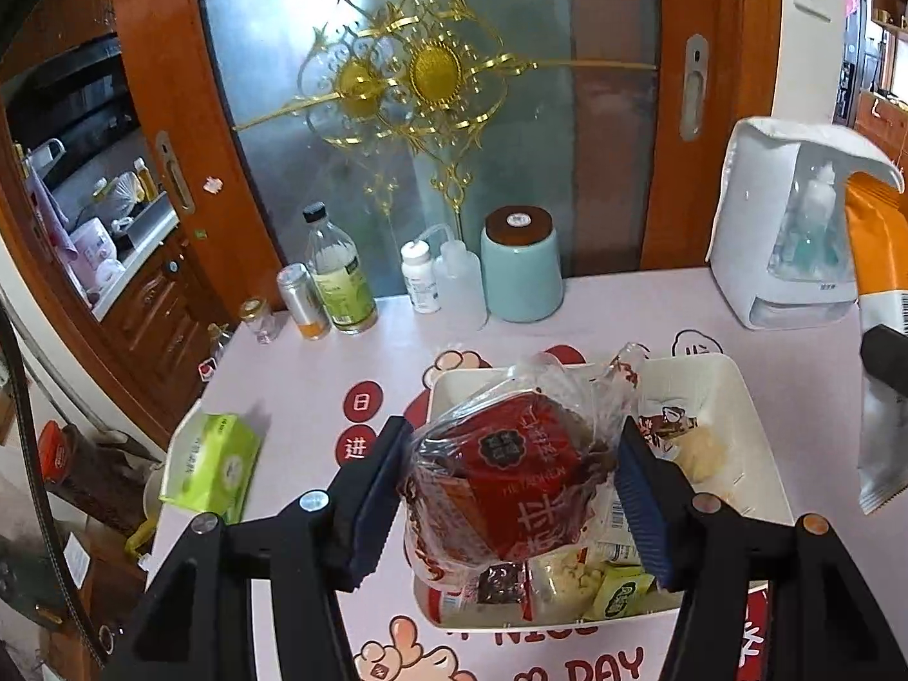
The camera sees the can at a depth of fifty-one centimetres.
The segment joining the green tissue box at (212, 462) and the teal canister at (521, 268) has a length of forty-four centimetres.
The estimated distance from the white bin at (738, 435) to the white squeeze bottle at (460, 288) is thirty-seven centimetres.
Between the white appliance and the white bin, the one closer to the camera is the white bin.
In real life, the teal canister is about sixteen centimetres long.
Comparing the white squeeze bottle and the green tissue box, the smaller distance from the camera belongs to the green tissue box.
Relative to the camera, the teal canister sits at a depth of forty-nine centimetres.
